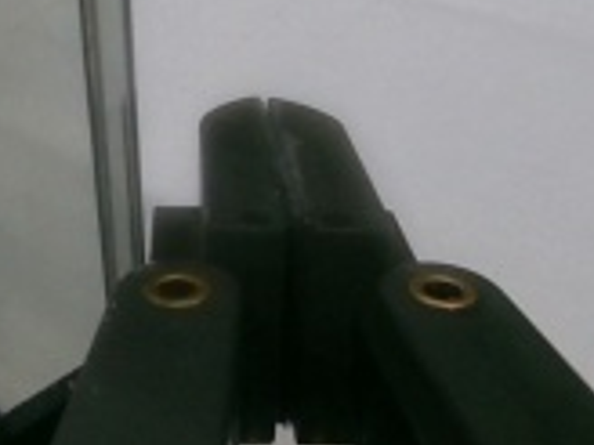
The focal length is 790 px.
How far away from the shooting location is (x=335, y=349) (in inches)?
3.24

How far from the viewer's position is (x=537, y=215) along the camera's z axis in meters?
0.22

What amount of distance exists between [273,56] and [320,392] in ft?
0.70

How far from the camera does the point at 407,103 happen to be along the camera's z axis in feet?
0.85

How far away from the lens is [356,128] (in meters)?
0.25

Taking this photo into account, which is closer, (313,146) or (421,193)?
(313,146)

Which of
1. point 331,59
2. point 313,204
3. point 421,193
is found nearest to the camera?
point 313,204

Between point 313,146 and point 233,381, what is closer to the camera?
point 233,381

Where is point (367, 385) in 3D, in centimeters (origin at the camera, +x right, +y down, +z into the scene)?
(0.6, 1.5, 7.8)

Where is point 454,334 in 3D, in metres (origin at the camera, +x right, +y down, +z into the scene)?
(0.013, 0.009, 0.068)

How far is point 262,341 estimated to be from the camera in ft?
0.27

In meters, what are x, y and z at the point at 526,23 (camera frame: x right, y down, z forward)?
(0.082, -0.072, 0.289)

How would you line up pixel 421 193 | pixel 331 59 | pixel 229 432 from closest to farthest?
pixel 229 432, pixel 421 193, pixel 331 59

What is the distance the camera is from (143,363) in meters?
0.06

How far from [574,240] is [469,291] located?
0.15m

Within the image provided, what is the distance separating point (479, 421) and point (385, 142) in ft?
0.63

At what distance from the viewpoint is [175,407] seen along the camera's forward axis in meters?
0.06

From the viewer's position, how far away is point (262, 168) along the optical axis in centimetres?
9.5

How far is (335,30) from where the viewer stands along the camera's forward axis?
293 mm

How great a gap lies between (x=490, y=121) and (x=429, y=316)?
0.19 m

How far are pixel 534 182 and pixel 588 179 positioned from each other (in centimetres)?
1.5

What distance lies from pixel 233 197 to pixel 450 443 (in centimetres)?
3.7

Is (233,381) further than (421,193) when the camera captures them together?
No
